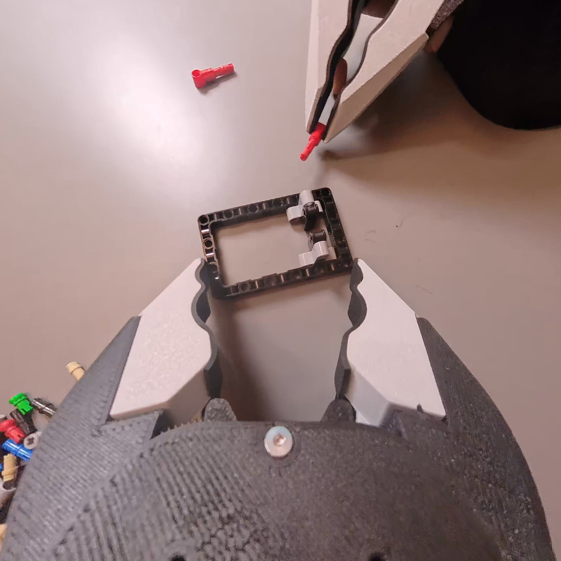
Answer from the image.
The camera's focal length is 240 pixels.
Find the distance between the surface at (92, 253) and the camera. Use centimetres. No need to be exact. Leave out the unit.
15

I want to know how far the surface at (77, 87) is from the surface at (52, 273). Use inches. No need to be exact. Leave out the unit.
6

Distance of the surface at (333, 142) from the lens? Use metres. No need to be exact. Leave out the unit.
0.17

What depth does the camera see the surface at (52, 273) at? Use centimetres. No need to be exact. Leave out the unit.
15

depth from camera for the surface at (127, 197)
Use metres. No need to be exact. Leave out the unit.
0.16

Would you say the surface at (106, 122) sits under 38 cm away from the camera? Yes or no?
yes

